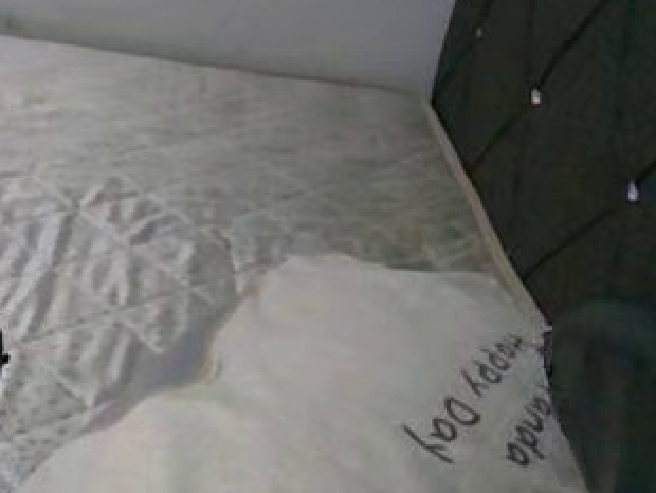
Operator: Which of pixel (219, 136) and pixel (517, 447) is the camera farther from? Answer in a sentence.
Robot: Pixel (219, 136) is the farther one.
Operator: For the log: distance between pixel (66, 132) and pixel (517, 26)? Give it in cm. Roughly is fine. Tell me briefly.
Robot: Approximately 56 centimetres.
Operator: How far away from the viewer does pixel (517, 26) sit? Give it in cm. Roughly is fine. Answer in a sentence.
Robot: The depth is 107 centimetres.
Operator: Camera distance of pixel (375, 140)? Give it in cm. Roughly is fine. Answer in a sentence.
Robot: I'd estimate 121 centimetres.
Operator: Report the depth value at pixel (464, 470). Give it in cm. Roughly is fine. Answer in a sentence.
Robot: The depth is 45 centimetres.
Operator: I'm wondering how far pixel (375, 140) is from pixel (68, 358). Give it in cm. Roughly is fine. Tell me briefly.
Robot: Around 62 centimetres.
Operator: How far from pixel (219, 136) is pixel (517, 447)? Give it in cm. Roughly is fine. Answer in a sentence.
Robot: My estimate is 73 centimetres.
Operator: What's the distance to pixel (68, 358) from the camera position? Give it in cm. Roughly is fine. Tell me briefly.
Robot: About 70 centimetres from the camera.
